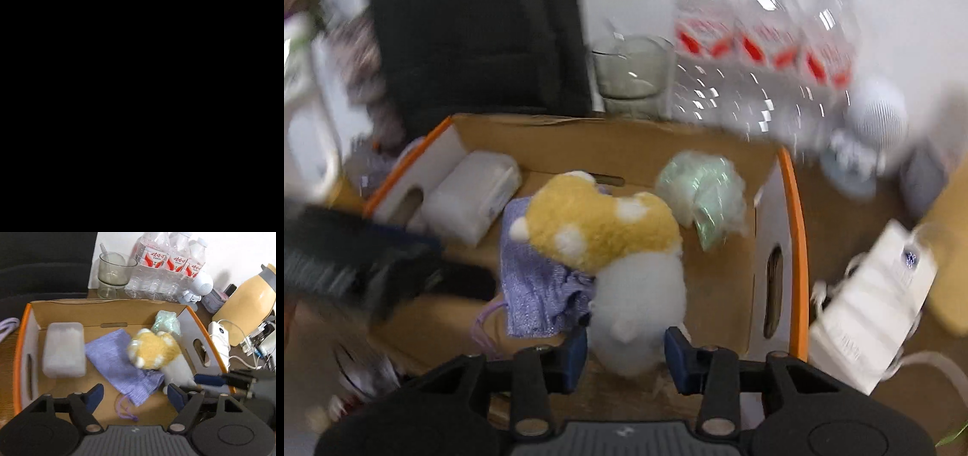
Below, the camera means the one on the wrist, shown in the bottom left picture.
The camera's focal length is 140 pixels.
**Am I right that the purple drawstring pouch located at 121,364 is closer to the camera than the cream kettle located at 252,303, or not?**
yep

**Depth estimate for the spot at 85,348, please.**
0.233m

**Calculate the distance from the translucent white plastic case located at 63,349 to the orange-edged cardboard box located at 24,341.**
0.060m

